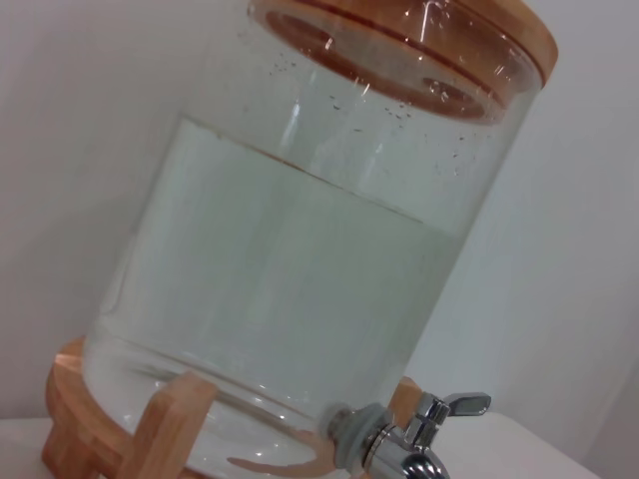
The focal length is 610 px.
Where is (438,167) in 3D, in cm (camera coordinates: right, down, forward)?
(4.9, -3.0, 23.8)

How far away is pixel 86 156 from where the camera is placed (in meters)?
0.35

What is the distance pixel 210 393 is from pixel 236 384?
0.155ft

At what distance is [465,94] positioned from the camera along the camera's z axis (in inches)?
9.40

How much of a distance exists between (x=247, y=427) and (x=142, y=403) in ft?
0.15

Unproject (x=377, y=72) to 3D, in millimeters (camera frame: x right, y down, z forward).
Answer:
(24, -64, 229)

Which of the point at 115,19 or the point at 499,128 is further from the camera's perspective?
the point at 115,19

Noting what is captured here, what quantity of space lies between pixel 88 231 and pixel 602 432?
0.96m

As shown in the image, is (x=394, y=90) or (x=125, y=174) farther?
(x=125, y=174)

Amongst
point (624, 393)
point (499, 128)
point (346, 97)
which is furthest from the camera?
point (624, 393)

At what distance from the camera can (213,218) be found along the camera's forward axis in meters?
0.24

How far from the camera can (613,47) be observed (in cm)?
64.4

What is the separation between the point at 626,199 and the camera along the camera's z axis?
79.1 cm

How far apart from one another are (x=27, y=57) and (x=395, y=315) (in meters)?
0.23

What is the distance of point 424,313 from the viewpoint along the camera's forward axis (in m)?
0.27

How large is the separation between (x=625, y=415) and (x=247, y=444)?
939 mm

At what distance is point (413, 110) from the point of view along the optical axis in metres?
0.23

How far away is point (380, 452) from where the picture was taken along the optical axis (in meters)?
0.25

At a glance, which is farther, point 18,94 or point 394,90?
point 18,94

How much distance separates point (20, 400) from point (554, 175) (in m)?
0.56

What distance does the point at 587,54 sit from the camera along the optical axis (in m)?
0.62

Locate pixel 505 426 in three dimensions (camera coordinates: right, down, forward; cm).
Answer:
(26.1, 24.9, 83.0)

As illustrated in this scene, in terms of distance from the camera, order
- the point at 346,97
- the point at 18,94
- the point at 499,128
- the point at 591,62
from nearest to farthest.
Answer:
the point at 346,97 → the point at 499,128 → the point at 18,94 → the point at 591,62
